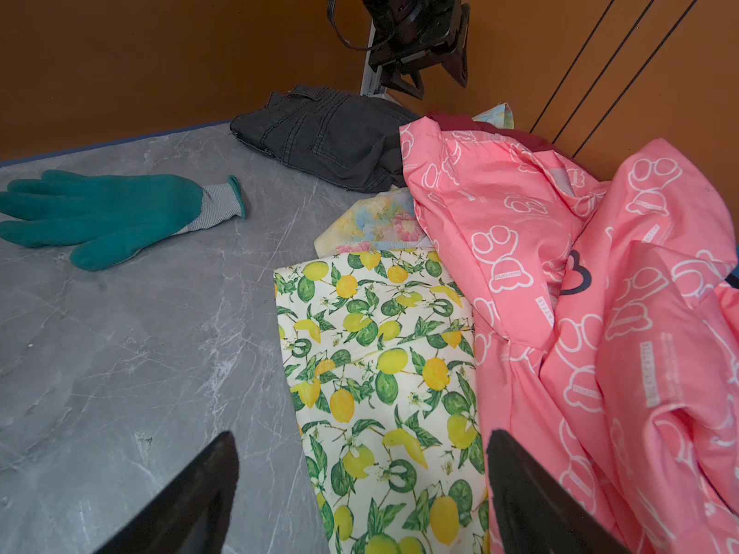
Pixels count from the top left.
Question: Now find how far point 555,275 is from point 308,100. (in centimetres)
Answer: My estimate is 40.9 cm.

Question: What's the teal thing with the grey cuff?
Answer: A work glove

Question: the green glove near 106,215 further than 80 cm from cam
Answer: No

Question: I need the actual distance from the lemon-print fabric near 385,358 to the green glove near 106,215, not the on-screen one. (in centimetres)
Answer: 31.3 cm or so.

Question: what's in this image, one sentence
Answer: A wrist-camera view of a grey surface with a teal glove and several pieces of fabric, including lemon-print and pink ones.

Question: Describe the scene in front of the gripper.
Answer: A grey, scuffed surface holds a teal work glove on the left and a pile of fabrics to the right, including a white lemon-print cloth, a large crumpled pink cloth and a dark garment. Orange-brown panels stand behind it. Two dark, blurry gripper fingers show at the bottom edge, and another black gripper-like device hangs at the top.

